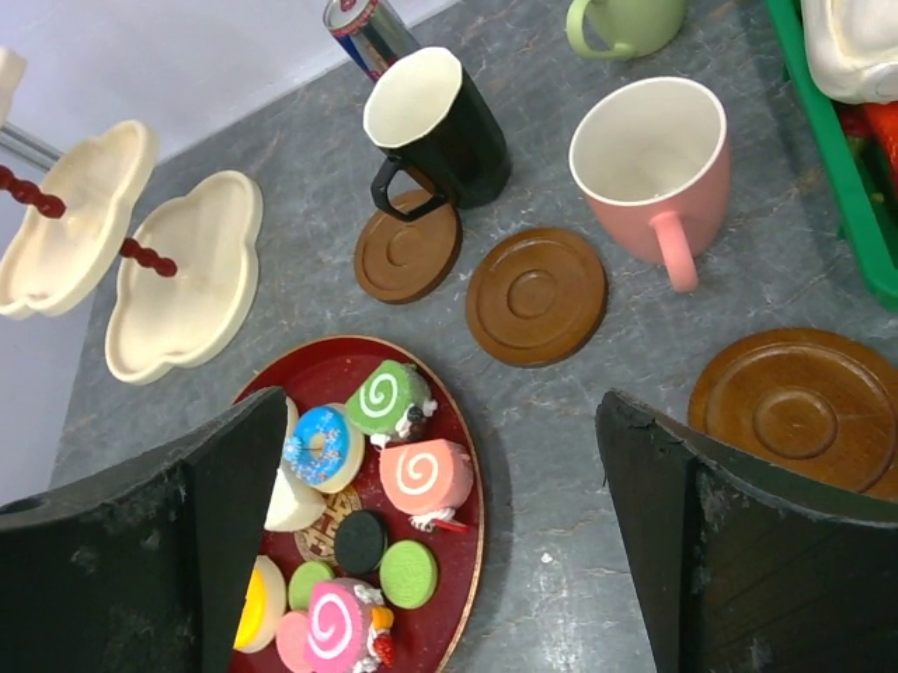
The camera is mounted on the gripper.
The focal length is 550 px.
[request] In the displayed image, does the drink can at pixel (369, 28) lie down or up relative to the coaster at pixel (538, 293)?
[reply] Up.
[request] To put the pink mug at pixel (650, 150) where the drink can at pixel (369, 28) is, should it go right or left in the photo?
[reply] Left.
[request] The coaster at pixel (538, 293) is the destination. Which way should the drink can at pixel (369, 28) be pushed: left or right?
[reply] Right.
